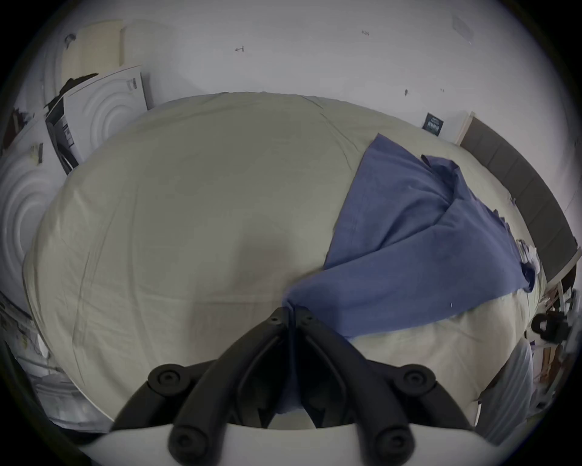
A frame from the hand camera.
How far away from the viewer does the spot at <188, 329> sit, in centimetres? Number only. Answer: 10.7
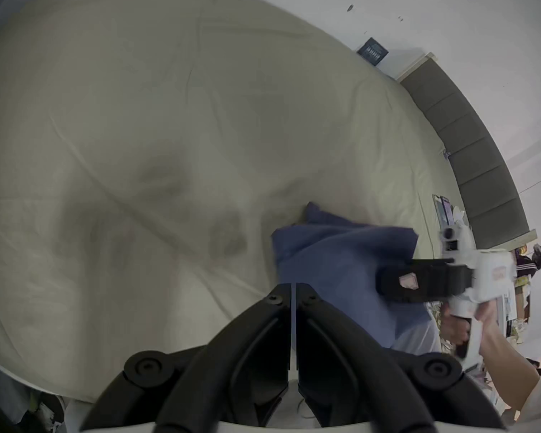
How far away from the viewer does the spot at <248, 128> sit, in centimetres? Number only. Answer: 23.0
